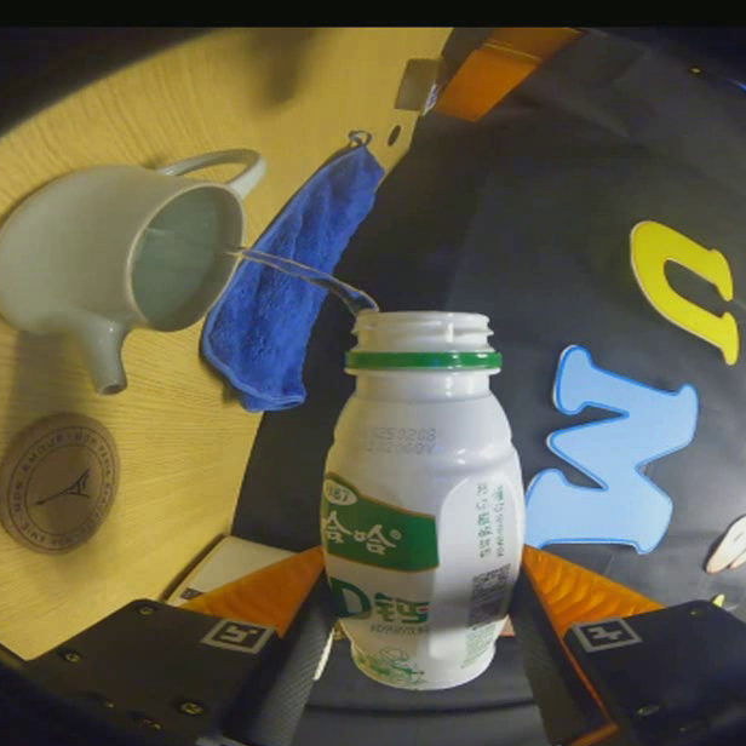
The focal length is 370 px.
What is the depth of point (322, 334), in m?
0.45
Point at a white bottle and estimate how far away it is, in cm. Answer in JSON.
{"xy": [422, 485], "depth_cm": 8.7}
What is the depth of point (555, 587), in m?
0.10
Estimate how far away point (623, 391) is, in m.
0.48
